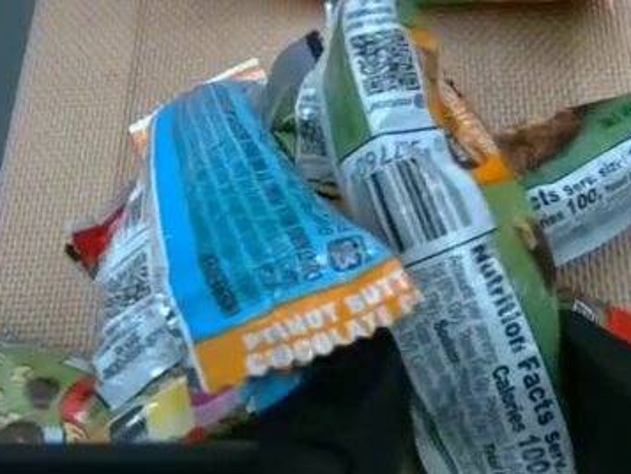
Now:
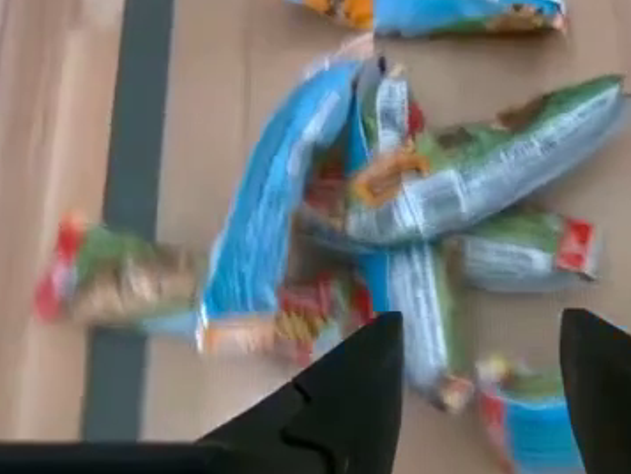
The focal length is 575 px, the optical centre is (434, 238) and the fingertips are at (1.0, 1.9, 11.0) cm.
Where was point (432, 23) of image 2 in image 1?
out of view
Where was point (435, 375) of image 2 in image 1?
out of view
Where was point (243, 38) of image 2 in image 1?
[137, 2]
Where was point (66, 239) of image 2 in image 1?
out of view
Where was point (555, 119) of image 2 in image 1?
[599, 153]
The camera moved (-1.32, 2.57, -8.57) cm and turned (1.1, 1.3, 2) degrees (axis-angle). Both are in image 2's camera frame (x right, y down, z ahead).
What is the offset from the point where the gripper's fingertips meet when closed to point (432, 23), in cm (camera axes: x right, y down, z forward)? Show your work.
Match in image 1: out of view, so can't triangulate
Depth by eye ≈ 24.9 cm
Right of the camera = (x - centre x) · depth / focal length = (432 - 434) · 24.9 / 575 = -0.1 cm
Down from the camera = (y - centre y) · depth / focal length = (23 - 238) · 24.9 / 575 = -9.3 cm
Offset = (right, down, depth) - fingertips = (-0.1, -9.3, 24.9) - (1.0, 1.9, 11.0) = (-1.1, -11.2, 13.9) cm
Between the fingers? no
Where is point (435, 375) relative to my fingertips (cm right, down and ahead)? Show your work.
Match in image 1: out of view, so can't triangulate
Depth by eye ≈ 18.3 cm
Right of the camera = (x - centre x) · depth / focal length = (435 - 434) · 18.3 / 575 = 0.0 cm
Down from the camera = (y - centre y) · depth / focal length = (375 - 238) · 18.3 / 575 = 4.4 cm
Offset = (right, down, depth) - fingertips = (0.0, 4.4, 18.3) - (1.0, 1.9, 11.0) = (-1.0, 2.5, 7.3) cm
Between the fingers? no
